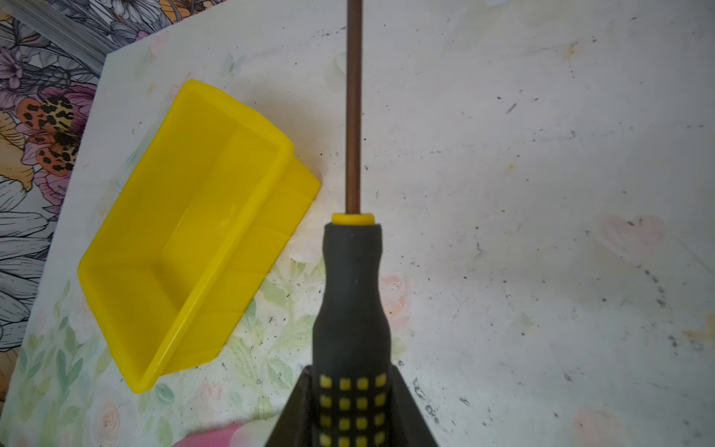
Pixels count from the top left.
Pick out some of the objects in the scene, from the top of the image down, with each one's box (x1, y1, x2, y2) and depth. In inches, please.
yellow plastic bin: [78, 80, 320, 393]; 12.8 in
pink object: [595, 215, 667, 264]; 6.6 in

